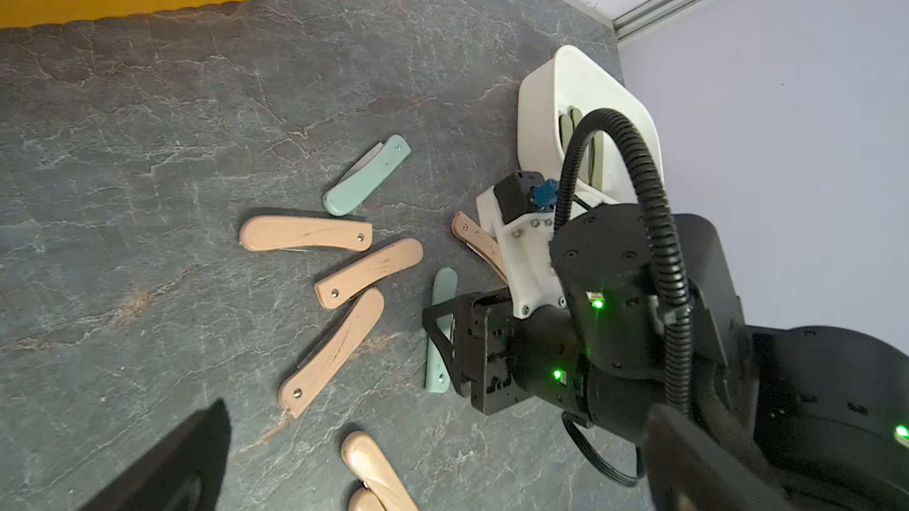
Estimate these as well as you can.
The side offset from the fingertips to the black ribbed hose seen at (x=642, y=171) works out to 7.9 cm right.
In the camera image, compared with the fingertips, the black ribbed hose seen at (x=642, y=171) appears higher.
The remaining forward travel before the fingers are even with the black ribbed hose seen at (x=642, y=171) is 7.8 cm.
